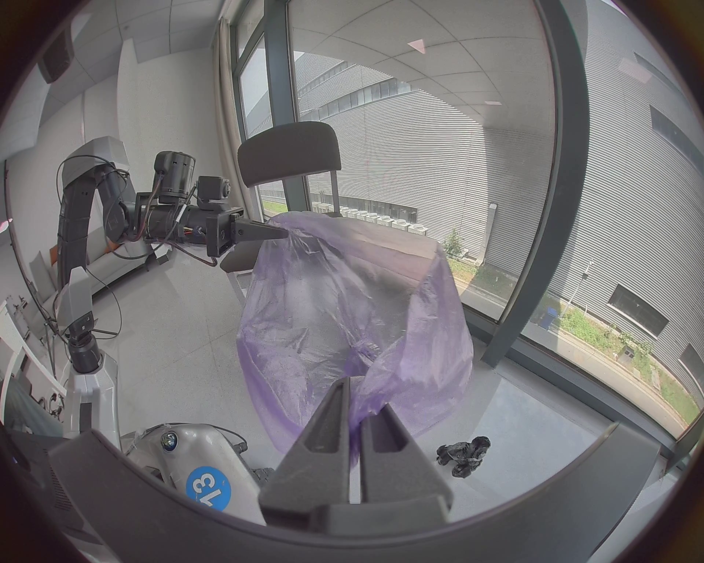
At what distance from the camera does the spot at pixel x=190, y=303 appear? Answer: Approx. 103.1 cm.
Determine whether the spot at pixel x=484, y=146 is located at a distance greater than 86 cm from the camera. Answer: No.
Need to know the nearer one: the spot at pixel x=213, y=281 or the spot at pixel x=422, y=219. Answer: The spot at pixel x=422, y=219.
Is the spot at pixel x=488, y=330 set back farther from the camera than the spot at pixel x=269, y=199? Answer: No.
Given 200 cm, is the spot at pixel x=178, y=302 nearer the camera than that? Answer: Yes.
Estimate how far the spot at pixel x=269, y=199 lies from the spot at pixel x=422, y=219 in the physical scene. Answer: Approx. 184.7 cm.
